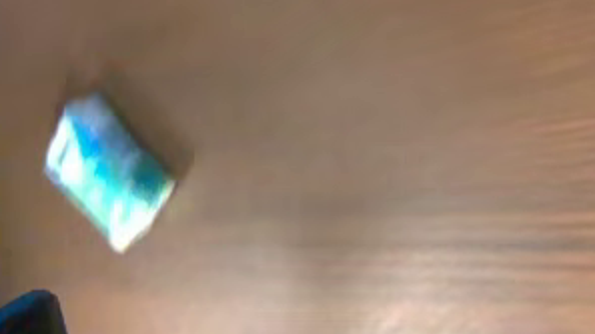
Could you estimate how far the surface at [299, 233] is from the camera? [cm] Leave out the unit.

36.2

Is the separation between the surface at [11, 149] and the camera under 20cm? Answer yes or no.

No

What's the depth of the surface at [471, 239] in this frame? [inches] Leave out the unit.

11.5

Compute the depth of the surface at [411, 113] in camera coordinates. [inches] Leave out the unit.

11.1

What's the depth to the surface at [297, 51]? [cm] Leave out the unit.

30.4

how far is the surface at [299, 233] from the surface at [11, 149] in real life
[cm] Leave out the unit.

26.4

